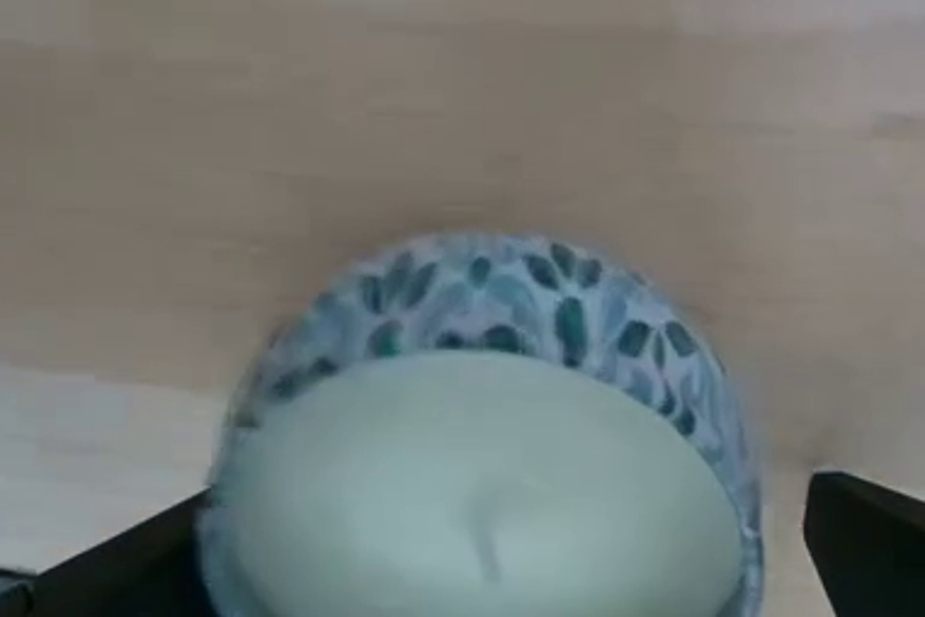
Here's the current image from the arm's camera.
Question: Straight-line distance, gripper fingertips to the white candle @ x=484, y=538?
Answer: 19 millimeters.

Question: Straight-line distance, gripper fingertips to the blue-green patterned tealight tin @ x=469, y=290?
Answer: 39 millimeters.

